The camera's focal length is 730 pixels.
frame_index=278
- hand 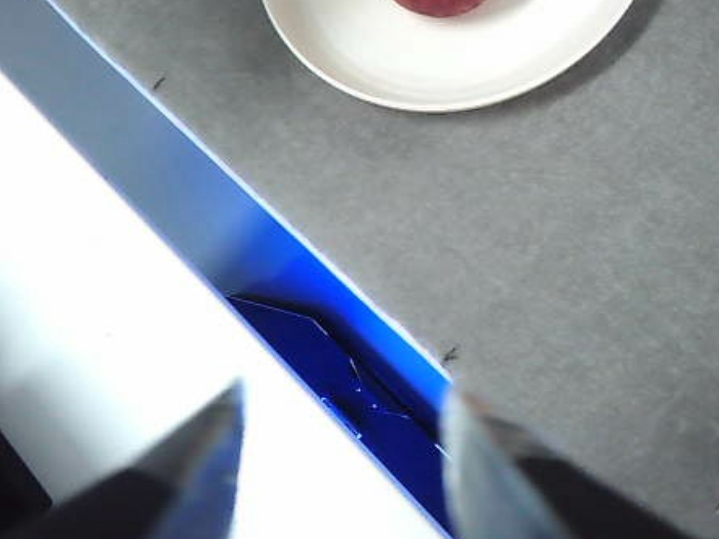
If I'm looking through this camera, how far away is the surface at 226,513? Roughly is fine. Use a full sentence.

The z-distance from the camera to the surface at 226,513 is 12 cm.

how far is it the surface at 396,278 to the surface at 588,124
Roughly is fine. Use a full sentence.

The segment joining the surface at 396,278 and the surface at 588,124 has a length of 12 cm.

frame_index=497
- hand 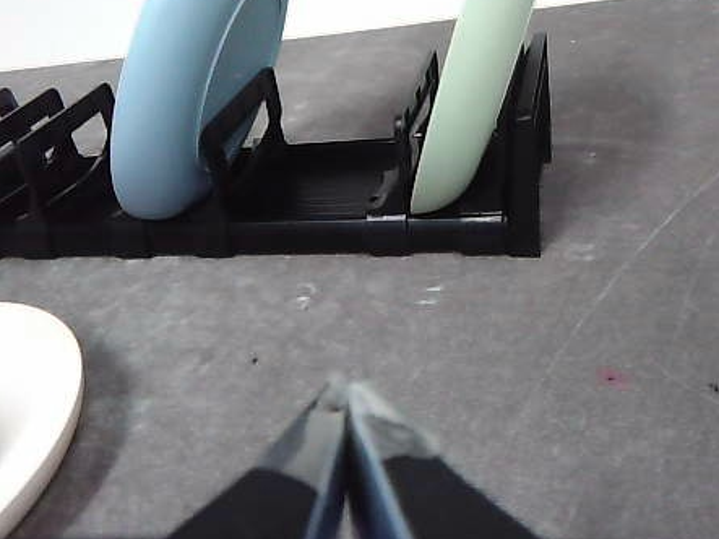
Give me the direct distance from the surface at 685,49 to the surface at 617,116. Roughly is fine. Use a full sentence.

Going straight from the surface at 685,49 to the surface at 617,116 covers 12 cm.

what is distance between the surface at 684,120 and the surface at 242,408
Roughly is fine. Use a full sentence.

The segment joining the surface at 684,120 and the surface at 242,408 has a length of 33 cm.

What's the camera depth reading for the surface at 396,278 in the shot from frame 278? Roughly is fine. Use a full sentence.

From where the picture was taken, the surface at 396,278 in the shot from frame 278 is about 36 cm away.

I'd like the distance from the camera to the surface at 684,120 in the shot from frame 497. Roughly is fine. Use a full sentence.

In camera coordinates, the surface at 684,120 in the shot from frame 497 has a depth of 47 cm.

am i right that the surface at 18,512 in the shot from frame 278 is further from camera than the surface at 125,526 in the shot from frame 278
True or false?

true

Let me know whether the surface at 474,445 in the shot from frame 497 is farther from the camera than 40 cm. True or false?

false

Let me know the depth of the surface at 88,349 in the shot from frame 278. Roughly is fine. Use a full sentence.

The depth of the surface at 88,349 in the shot from frame 278 is 38 cm.

